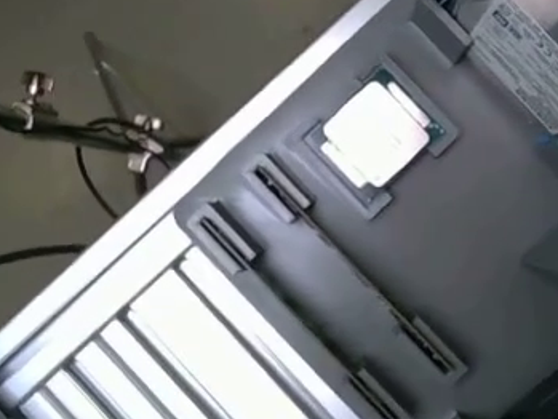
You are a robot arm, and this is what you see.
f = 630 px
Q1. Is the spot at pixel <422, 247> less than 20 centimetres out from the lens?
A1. No.

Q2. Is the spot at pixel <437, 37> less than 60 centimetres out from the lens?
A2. Yes.

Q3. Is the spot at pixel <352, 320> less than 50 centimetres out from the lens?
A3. Yes.

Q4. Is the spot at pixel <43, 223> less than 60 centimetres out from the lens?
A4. No.

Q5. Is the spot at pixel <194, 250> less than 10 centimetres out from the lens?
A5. No.

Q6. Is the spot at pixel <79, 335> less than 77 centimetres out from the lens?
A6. Yes.

